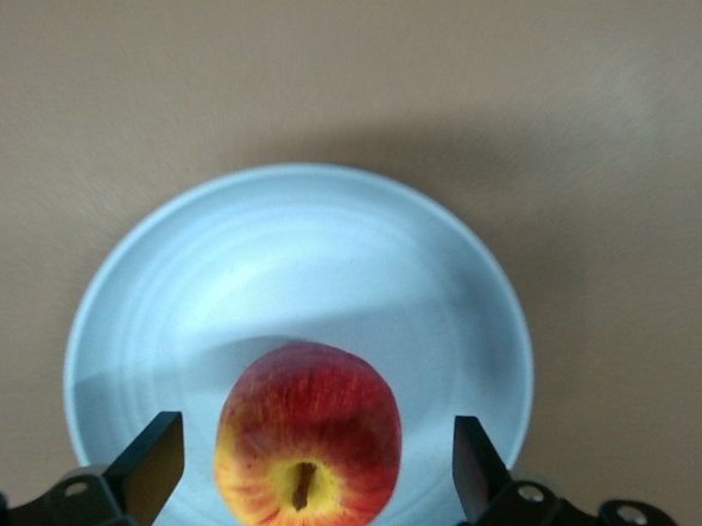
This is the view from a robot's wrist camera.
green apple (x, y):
not in this picture
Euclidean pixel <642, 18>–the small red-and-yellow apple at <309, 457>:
0.231 m
